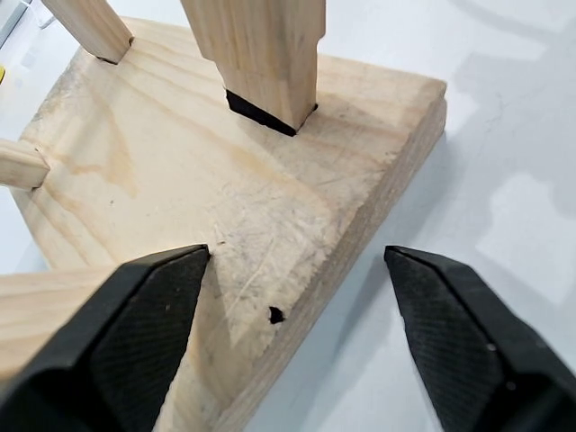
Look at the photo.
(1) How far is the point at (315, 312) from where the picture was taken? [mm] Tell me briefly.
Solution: The point at (315, 312) appears at a camera distance of 98 mm.
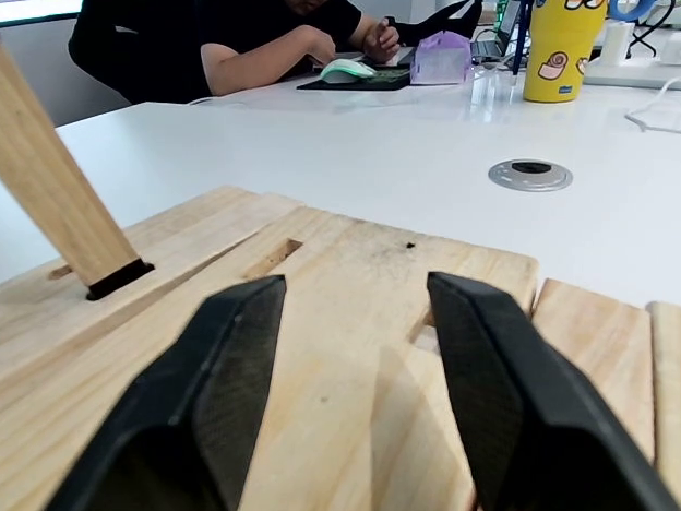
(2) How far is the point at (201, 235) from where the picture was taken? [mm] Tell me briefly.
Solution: The point at (201, 235) appears at a camera distance of 193 mm.
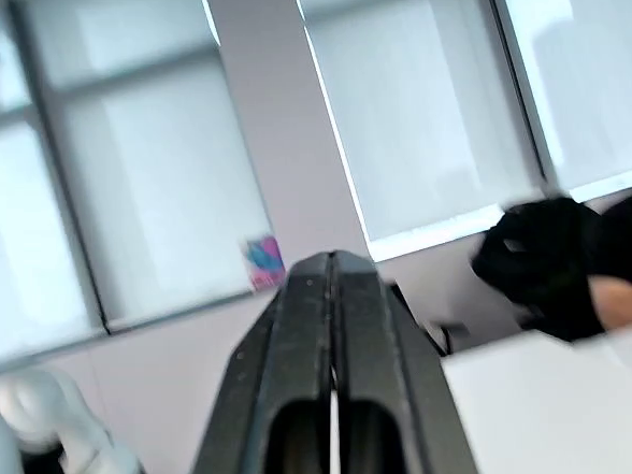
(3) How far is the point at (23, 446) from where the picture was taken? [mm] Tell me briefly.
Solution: The point at (23, 446) appears at a camera distance of 272 mm.
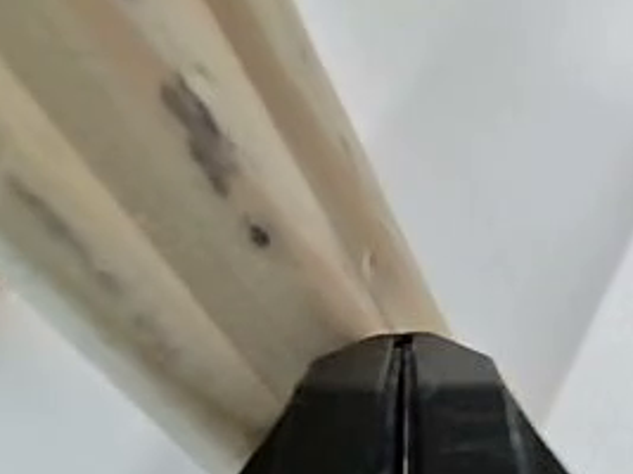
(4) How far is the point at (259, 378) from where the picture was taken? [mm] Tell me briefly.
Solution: The point at (259, 378) appears at a camera distance of 93 mm.
